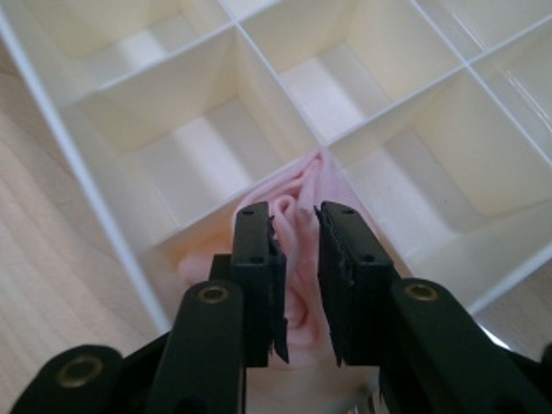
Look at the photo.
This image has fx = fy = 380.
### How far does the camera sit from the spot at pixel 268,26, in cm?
around 14.5 cm

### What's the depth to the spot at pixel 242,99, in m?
around 0.175 m

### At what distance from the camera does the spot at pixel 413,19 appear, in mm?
around 146 mm

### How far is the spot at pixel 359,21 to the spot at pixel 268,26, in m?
around 0.050 m

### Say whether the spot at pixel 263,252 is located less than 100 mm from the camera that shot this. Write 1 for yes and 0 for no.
1

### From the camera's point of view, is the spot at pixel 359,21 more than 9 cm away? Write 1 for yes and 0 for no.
1

